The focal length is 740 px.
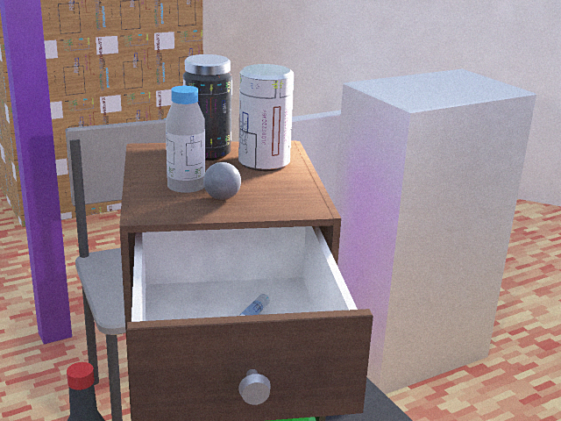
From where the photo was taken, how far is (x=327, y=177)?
3.603 metres

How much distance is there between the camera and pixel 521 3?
3512mm

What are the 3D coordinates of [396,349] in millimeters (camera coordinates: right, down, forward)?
(363, 434, 2311)

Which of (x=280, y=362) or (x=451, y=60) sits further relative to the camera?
(x=451, y=60)

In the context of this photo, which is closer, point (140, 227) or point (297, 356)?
point (297, 356)

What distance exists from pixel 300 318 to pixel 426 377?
1913 millimetres

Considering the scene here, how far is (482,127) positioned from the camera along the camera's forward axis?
6.966ft

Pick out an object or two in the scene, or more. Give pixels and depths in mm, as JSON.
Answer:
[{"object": "jar", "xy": [212, 100], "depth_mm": 919}, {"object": "ball", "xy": [222, 181], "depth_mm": 819}]

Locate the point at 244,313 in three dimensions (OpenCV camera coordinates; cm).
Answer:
(-4.0, 11.4, 82.1)

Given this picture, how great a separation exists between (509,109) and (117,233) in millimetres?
1879

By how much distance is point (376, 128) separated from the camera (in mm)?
2109

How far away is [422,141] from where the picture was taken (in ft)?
6.645

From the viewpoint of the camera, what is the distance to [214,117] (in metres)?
0.928

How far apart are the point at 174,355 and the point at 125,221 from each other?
0.648 ft

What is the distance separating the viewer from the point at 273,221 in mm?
800

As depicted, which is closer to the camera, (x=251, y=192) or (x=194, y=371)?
(x=194, y=371)

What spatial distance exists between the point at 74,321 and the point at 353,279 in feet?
3.449

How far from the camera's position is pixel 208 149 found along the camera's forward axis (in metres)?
0.944
